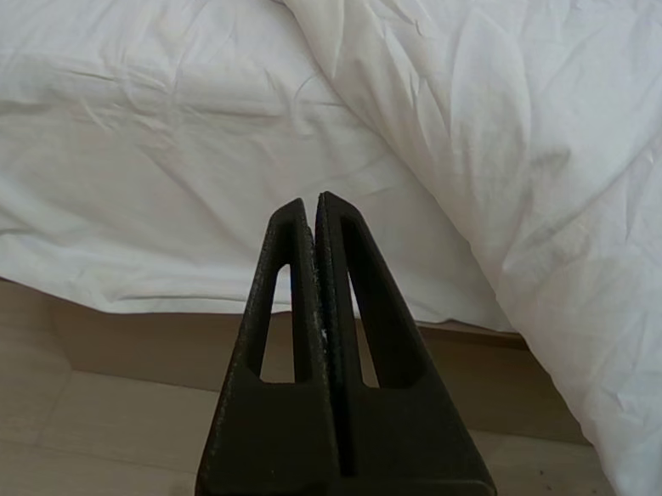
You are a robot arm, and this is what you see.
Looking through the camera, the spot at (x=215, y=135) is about 0.480 metres away.
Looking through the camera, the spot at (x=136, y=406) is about 0.799 metres away.
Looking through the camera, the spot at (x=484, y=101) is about 0.384 metres away.
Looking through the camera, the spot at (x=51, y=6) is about 0.482 metres away.
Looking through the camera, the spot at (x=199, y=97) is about 0.461 metres away.
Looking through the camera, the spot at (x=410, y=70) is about 0.405 metres away.
